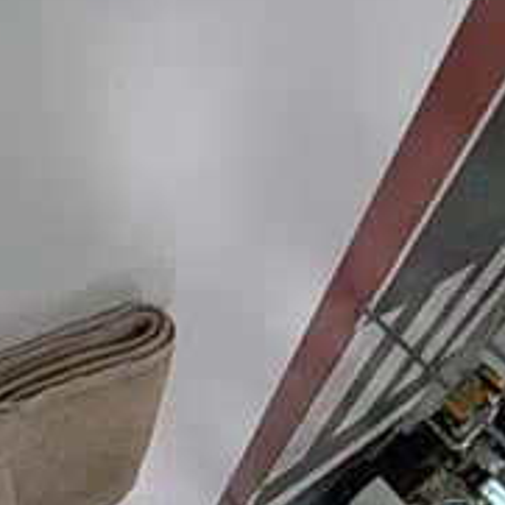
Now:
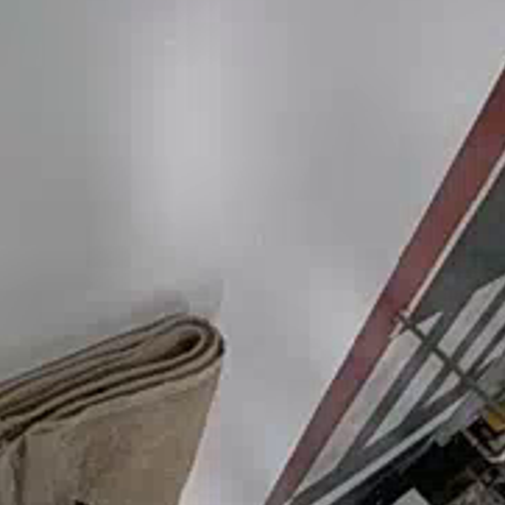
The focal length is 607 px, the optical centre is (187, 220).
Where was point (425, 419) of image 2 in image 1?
[391, 409]
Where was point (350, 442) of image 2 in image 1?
[317, 431]
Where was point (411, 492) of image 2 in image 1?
[377, 480]
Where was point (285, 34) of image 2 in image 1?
[229, 40]
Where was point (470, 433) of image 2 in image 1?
[433, 422]
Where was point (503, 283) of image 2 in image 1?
[464, 276]
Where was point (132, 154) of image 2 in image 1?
[87, 150]
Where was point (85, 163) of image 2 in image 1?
[42, 158]
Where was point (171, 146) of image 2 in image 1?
[124, 142]
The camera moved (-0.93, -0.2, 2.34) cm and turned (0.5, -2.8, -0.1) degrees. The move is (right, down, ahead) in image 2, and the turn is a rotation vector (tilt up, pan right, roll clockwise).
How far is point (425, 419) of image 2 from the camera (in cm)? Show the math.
Match in image 1: (391, 409)
Lens distortion: small
Without the rotation = (391, 409) rotated by (-0.5, 2.8, 0.1) degrees = (425, 419)
Disparity in x = 425 − 425 = 0 px, too small to triangulate
Estimated depth ≈ 674.1 cm
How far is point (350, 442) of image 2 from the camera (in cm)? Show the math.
Match in image 1: (317, 431)
Lens distortion: small
Without the rotation = (317, 431) rotated by (-0.5, 2.8, 0.1) degrees = (348, 440)
Disparity in x = 348 − 350 = -2 px, too small to triangulate
Estimated depth ≈ 511.7 cm
